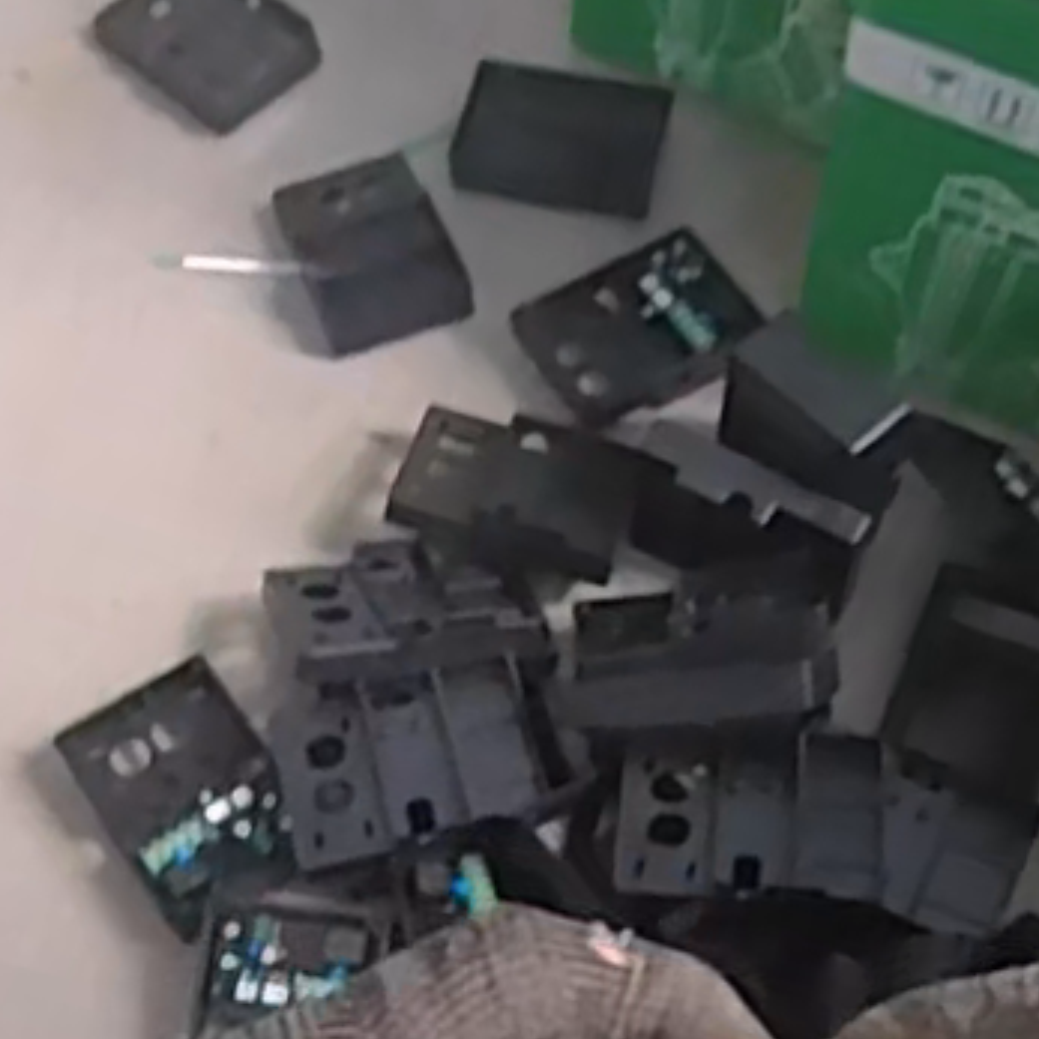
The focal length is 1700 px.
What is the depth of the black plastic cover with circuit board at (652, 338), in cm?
98.5
